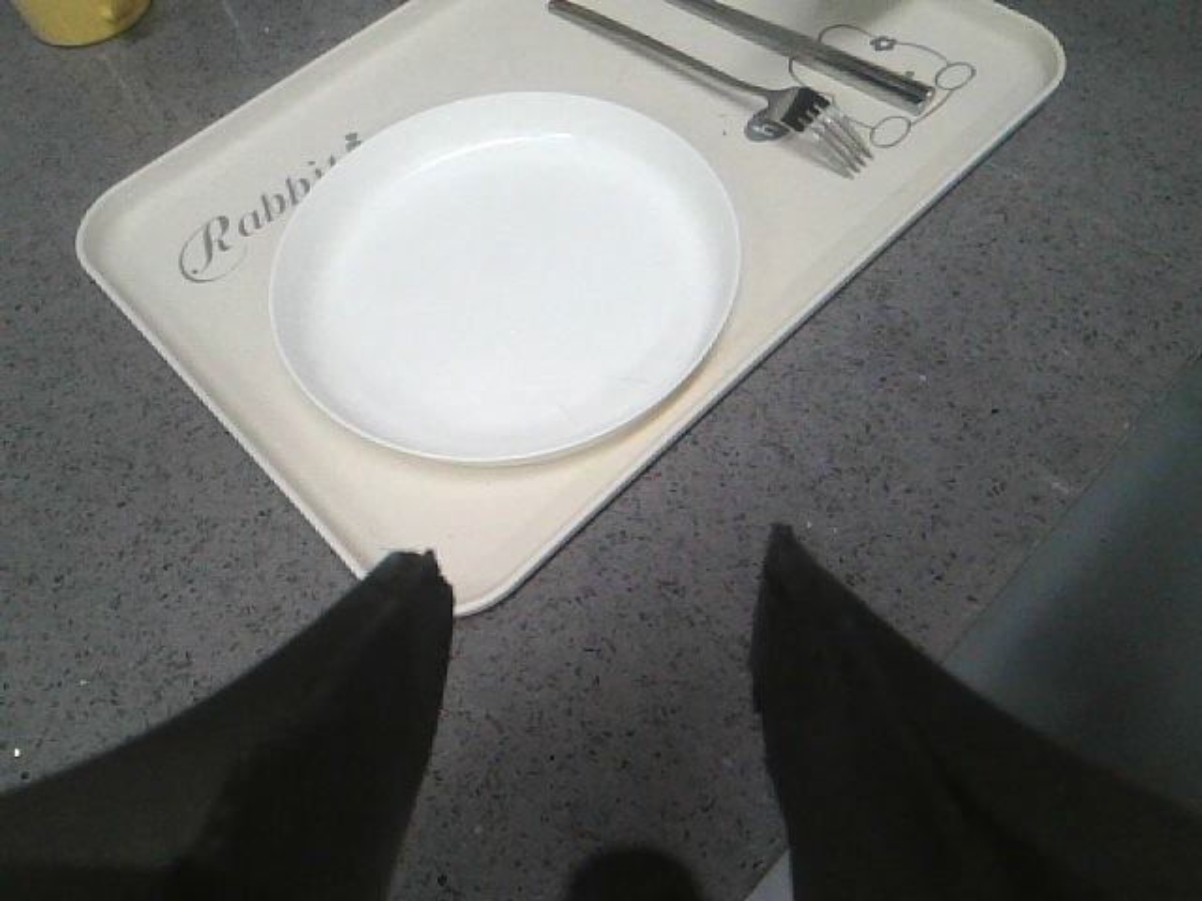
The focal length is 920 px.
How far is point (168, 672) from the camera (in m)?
0.306
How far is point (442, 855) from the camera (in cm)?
27.0
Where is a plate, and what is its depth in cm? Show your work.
Location: (508, 276)
Edges: (271, 277), (737, 277)
Size in the image = 737 - 271 = 466 px
True size ≈ 18.2 cm
Depth = focal length · true size / size in the image = 920 · 18.2 / 466 = 35.9 cm
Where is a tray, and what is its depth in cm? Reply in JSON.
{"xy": [177, 243], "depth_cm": 40.6}
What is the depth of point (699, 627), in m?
0.298
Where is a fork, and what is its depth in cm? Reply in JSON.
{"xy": [799, 111], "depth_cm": 40.9}
